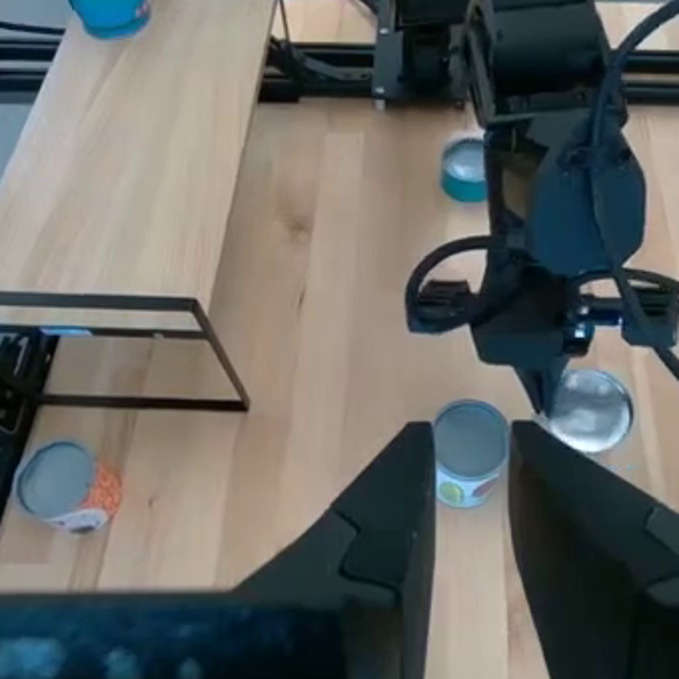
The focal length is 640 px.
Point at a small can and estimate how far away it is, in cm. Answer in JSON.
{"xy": [68, 494], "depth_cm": 50.1}
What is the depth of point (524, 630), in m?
0.50
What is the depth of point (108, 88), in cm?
57.7
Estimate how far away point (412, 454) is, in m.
0.09
